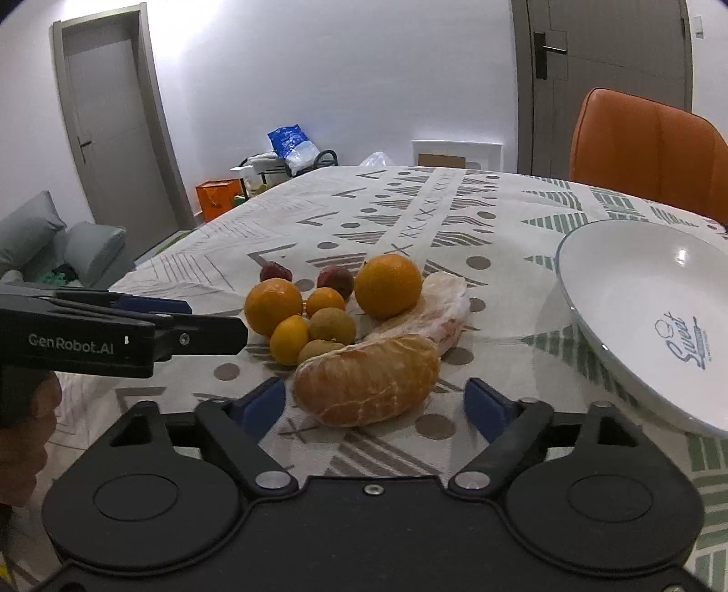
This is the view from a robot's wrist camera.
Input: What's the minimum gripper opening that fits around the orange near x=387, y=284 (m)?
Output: 0.041 m
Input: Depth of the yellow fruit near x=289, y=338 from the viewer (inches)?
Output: 7.2 in
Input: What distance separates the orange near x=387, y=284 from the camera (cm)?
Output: 19.5 cm
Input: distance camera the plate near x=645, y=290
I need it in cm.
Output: 19.0 cm
